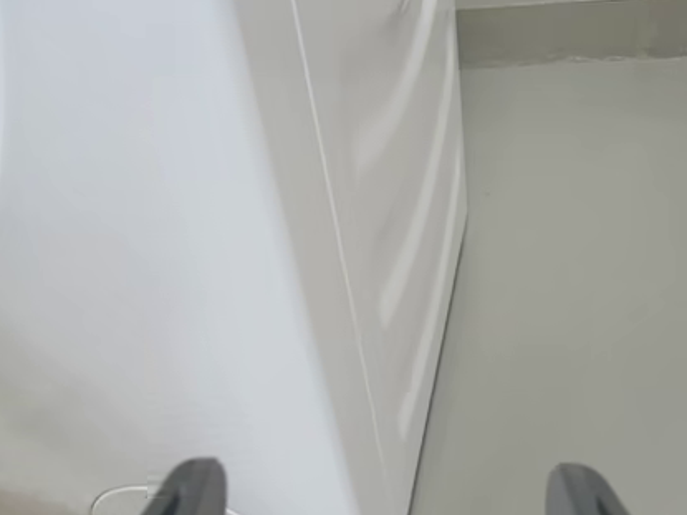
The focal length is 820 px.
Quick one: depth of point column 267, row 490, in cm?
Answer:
37.3cm
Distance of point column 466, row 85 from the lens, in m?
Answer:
0.958m
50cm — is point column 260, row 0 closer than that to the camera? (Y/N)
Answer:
Y
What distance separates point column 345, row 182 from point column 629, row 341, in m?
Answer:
0.339m
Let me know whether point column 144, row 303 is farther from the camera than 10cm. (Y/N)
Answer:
Y
